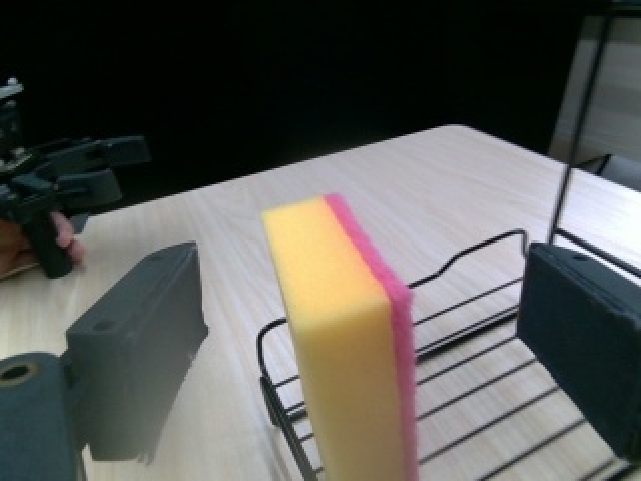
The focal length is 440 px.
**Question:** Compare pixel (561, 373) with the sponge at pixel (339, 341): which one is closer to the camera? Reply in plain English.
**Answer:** Between pixel (561, 373) and the sponge at pixel (339, 341), the one closer to the camera is pixel (561, 373).

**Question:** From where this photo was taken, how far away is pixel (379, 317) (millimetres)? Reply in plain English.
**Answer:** Pixel (379, 317) has a depth from the camera of 109 millimetres.

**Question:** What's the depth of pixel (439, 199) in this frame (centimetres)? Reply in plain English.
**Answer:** In this image, the depth of pixel (439, 199) is roughly 44.6 centimetres.

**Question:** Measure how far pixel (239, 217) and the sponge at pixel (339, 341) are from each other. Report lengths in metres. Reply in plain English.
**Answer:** A string stretched from pixel (239, 217) to the sponge at pixel (339, 341) would measure 0.364 metres.

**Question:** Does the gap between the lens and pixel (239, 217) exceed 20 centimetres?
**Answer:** Yes.

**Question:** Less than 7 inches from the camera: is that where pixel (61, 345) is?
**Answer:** No.

